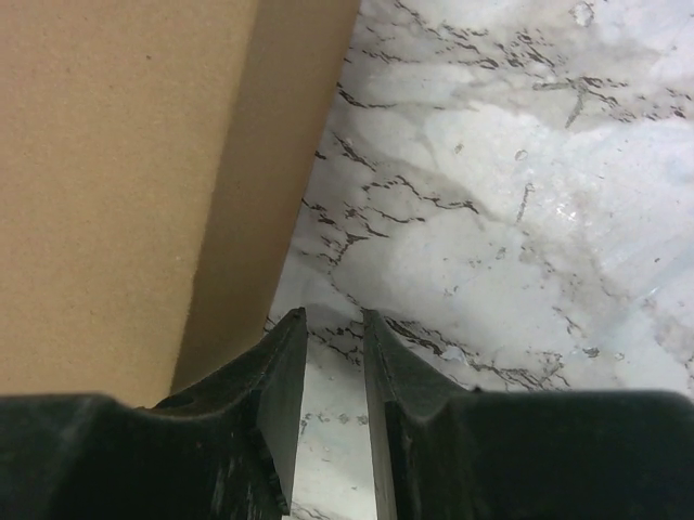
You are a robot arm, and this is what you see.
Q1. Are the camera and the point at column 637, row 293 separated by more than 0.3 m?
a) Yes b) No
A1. b) No

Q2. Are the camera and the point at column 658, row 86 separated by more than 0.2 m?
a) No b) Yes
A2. a) No

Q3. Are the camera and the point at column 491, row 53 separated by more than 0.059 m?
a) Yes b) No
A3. a) Yes

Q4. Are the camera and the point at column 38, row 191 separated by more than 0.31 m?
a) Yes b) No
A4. b) No

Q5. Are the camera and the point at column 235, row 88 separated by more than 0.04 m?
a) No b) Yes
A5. b) Yes

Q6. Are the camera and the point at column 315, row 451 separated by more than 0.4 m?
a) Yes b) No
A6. b) No

